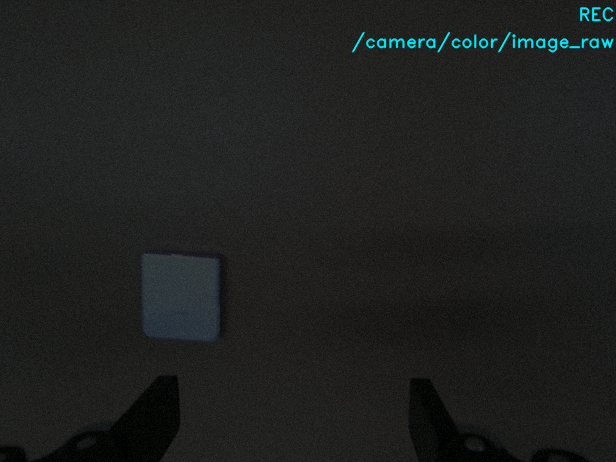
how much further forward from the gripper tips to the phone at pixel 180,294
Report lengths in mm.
212 mm

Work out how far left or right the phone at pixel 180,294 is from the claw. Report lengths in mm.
125 mm left

